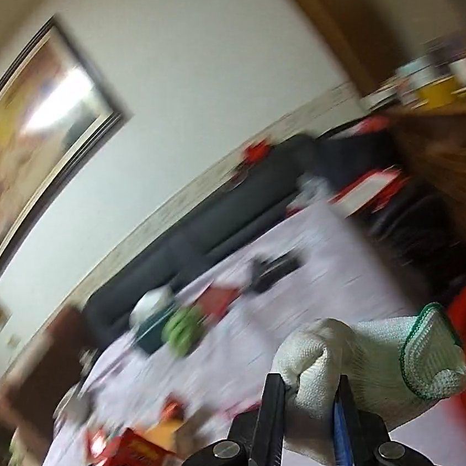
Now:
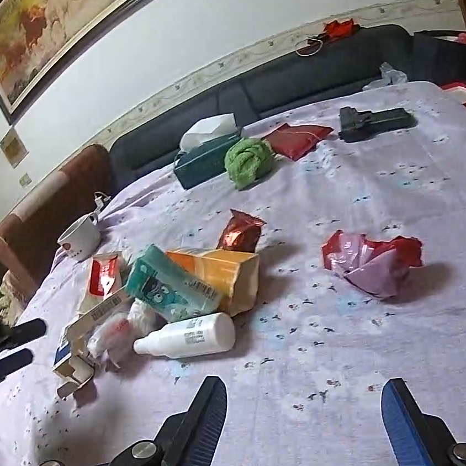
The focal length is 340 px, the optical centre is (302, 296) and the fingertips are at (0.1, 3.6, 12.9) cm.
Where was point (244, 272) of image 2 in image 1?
[179, 437]
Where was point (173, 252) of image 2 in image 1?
[135, 426]
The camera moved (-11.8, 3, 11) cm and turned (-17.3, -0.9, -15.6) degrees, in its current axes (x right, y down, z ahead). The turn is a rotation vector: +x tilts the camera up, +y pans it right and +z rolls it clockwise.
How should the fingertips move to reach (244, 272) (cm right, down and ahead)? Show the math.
Match in image 1: (179, 437)
Lens distortion: too large to triangulate
Depth ≈ 27.2 cm
Right of the camera = (x - centre x) · depth / focal length = (244 - 302) · 27.2 / 340 = -4.6 cm
Down from the camera = (y - centre y) · depth / focal length = (272 - 296) · 27.2 / 340 = -1.9 cm
Offset = (right, down, depth) - fingertips = (-4.6, -1.9, 27.2) - (0.1, 3.6, 12.9) = (-4.7, -5.5, 14.3) cm
Between the fingers? no
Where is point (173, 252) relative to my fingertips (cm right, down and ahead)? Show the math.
Match in image 1: (135, 426)
Lens distortion: too large to triangulate
Depth ≈ 30.9 cm
Right of the camera ≈ -12.4 cm
Down from the camera ≈ -4.2 cm
Offset = (right, down, depth) - fingertips = (-12.4, -4.2, 30.9) - (0.1, 3.6, 12.9) = (-12.5, -7.8, 18.0) cm
Between the fingers? no
